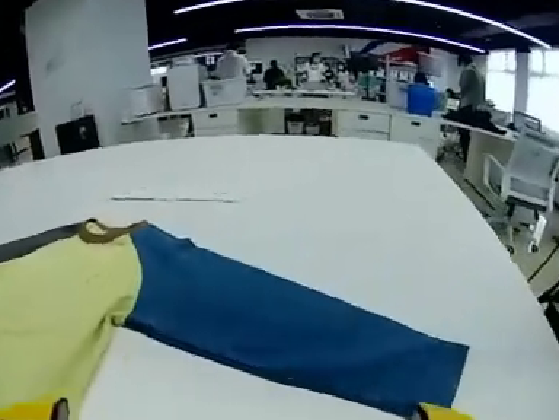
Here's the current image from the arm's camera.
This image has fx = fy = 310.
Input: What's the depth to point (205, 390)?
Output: 19.3 cm
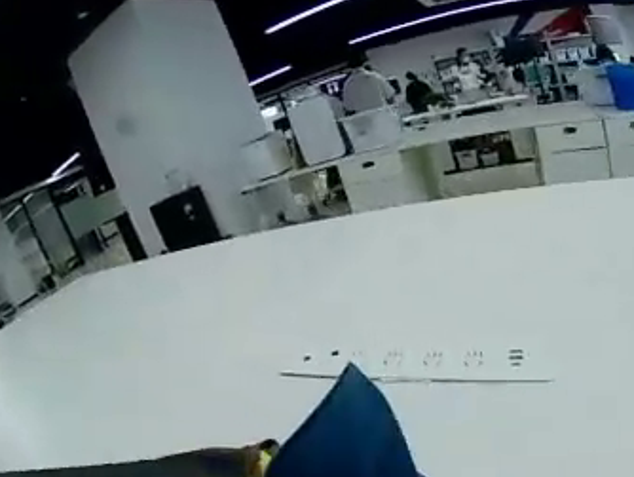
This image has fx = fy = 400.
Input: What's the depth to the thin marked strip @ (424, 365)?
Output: 36.8 cm
